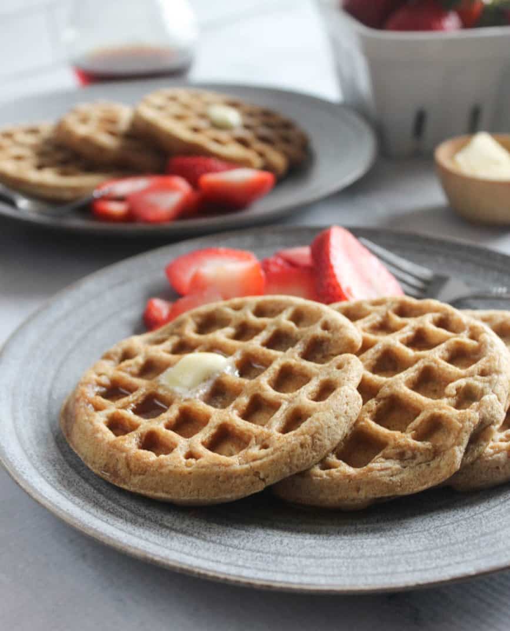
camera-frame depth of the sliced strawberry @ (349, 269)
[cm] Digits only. 49.6
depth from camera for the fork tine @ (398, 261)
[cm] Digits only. 52.0
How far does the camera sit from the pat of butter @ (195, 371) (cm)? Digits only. 43.7
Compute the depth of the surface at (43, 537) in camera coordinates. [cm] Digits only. 41.8
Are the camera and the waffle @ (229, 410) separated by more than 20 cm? yes
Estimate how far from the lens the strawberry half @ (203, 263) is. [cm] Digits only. 52.6
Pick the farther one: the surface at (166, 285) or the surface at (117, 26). surface at (117, 26)
